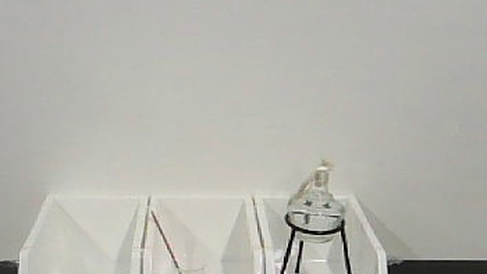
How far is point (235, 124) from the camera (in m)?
1.00
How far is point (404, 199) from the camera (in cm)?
104.5
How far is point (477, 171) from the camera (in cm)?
104.3
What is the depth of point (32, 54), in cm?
95.4
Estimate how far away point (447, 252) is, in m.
1.09
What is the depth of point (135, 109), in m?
0.99
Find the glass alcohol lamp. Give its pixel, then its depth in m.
(313, 210), 0.937 m
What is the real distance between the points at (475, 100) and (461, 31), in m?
0.10
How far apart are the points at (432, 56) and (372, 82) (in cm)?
9.0
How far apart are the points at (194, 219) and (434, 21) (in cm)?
44.1
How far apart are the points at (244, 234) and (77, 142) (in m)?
0.29
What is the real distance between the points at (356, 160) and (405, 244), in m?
0.17
